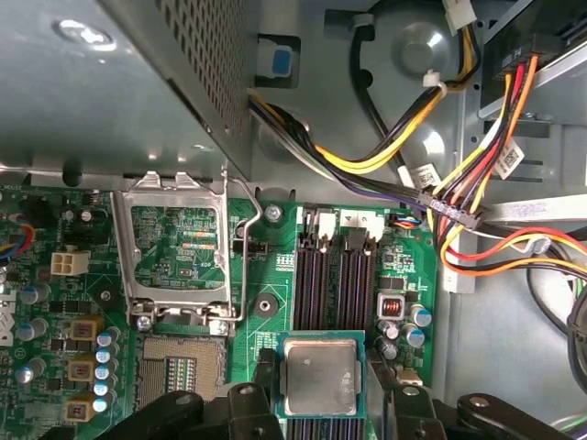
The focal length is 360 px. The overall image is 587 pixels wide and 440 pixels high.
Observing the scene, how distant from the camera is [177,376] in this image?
0.168 m

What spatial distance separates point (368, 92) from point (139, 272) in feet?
0.464

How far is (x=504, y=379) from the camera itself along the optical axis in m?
0.189

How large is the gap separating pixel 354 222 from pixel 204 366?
9.6 cm

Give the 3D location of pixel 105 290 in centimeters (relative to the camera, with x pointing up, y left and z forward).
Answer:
(-3.1, 8.8, 16.9)

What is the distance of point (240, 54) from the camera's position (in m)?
0.125

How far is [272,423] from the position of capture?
0.087 meters

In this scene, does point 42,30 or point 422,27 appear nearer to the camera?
point 42,30

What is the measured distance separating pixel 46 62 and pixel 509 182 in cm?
19.0

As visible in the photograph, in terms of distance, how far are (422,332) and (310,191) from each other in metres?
0.084

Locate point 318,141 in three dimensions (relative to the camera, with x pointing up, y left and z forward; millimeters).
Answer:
(42, -13, 182)

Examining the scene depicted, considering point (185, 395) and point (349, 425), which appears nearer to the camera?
point (185, 395)

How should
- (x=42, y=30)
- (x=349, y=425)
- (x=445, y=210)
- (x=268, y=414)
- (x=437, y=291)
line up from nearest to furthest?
(x=42, y=30) → (x=268, y=414) → (x=445, y=210) → (x=349, y=425) → (x=437, y=291)

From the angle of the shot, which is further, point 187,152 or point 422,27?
point 422,27

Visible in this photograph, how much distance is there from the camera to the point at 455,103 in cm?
18.3

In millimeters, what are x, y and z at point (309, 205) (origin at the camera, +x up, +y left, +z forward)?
(9, -7, 163)

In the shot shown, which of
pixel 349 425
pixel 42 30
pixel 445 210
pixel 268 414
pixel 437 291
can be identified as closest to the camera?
pixel 42 30

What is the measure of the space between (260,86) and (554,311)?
0.191 metres

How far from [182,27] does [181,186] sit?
0.288 feet

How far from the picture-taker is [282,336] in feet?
0.523

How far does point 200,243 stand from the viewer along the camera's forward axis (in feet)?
0.558

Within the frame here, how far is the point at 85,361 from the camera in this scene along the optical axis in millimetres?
161

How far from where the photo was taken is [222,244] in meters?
0.154
